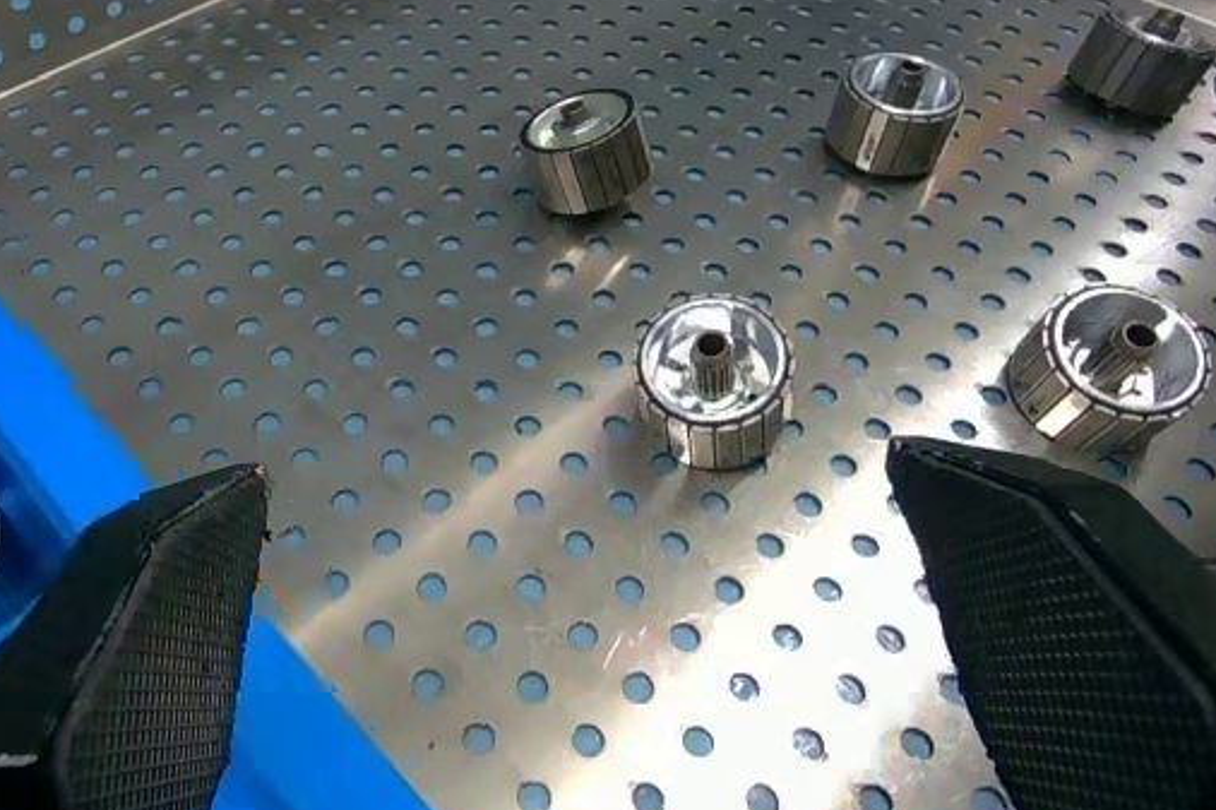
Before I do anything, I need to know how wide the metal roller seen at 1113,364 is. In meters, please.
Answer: 0.043 meters.
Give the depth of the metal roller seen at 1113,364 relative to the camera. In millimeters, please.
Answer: 230 millimeters.
